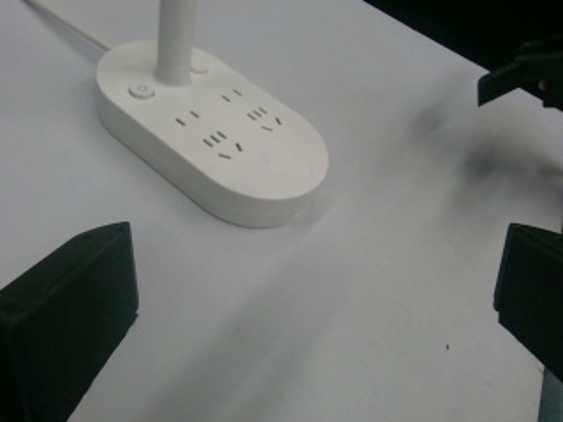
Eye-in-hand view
From the round button located at (x=141, y=88) to the power strip located at (x=220, y=138) it is 2.5 in.
The maximum extent of the power strip is roughly 6.7 in.
Seen from the camera, the round button located at (x=141, y=88) lies at a depth of 9.8 in.
